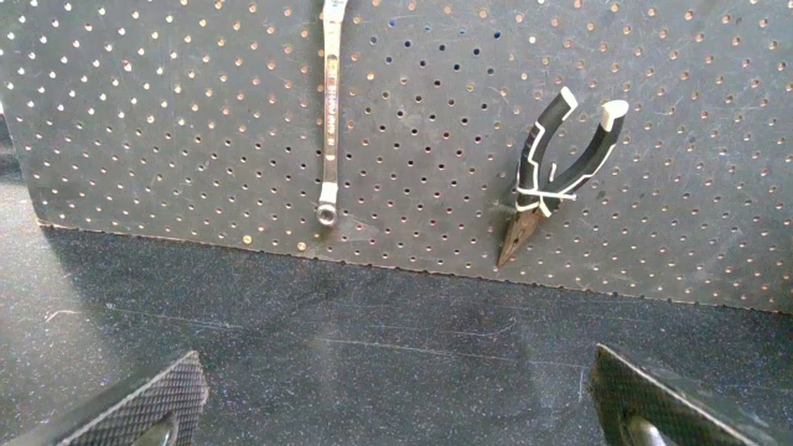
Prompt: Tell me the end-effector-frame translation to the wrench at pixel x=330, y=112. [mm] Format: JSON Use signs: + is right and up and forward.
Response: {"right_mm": -60, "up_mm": 13, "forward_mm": 242}

